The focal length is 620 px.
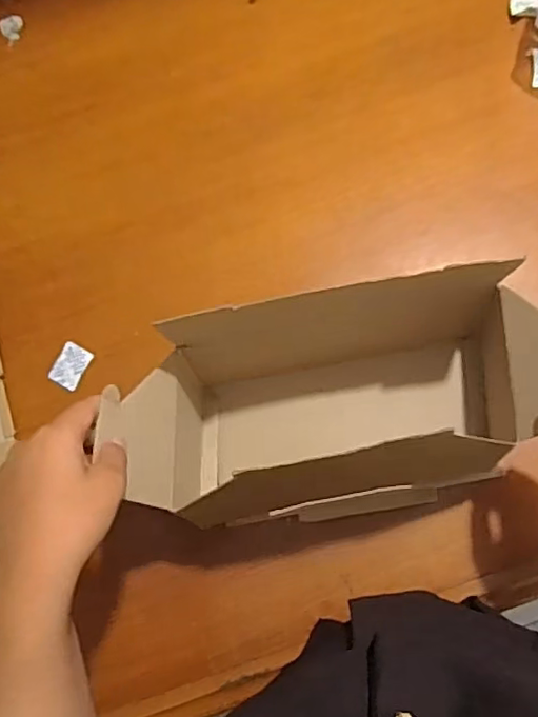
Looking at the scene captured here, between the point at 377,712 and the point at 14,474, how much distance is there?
9.60 inches

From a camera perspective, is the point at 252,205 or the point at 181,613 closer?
the point at 181,613

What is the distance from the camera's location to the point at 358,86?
25.95 inches

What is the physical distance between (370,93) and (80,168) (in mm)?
293

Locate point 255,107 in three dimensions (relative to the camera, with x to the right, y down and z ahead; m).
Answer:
(-0.010, -0.239, 0.666)

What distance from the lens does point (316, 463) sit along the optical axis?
571 millimetres

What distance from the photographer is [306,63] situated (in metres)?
0.67

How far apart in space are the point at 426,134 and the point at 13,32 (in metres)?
0.43

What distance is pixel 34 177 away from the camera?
0.68 metres

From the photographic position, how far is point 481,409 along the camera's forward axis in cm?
56.4

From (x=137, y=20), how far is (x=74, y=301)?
0.964ft

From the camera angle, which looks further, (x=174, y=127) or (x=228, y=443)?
(x=174, y=127)

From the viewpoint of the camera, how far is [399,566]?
0.54m

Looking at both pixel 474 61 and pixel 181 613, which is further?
pixel 474 61

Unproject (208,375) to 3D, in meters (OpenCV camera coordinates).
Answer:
(-0.055, 0.019, 0.599)

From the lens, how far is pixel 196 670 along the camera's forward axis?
21.26 inches

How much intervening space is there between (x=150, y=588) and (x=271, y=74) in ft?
1.68

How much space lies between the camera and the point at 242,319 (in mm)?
600

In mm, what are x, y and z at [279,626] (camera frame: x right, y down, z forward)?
(9, 248, 545)

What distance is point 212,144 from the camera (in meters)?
0.66

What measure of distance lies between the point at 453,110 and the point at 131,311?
14.75 inches
